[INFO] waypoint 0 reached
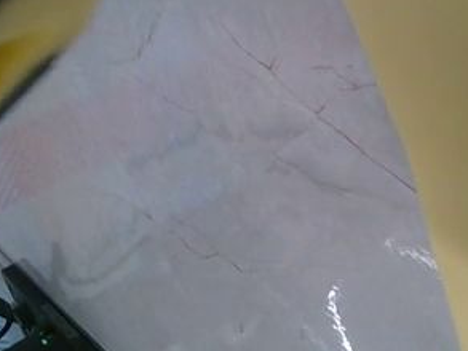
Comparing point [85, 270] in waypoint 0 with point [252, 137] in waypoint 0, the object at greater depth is point [85, 270] in waypoint 0.
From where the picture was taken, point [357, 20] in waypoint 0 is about 105 mm away.
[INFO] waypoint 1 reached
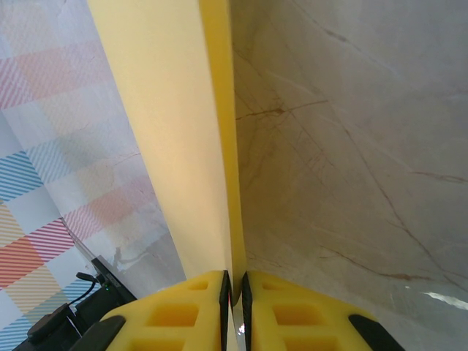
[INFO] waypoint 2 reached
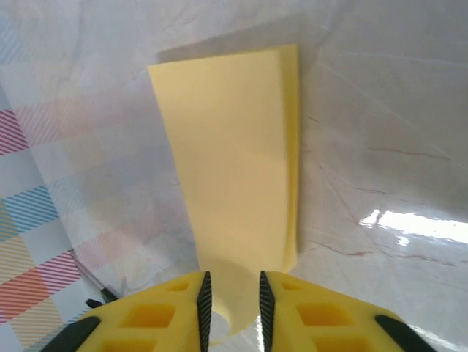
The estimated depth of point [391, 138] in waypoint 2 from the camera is 98 mm.
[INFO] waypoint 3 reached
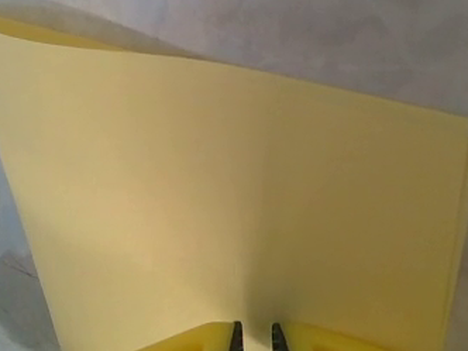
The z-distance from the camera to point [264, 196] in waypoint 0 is 158 mm.
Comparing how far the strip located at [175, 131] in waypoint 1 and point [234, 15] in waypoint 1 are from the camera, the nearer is point [234, 15] in waypoint 1.
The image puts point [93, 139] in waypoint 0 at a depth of 236 mm.
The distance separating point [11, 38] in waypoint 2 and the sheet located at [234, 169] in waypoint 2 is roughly 411 mm.
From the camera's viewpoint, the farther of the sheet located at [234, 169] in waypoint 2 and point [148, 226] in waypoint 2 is point [148, 226] in waypoint 2.
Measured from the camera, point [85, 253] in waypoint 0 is 322 mm away.
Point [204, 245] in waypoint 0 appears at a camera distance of 200 mm.
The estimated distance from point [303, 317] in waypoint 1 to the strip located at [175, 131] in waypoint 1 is 79 mm.
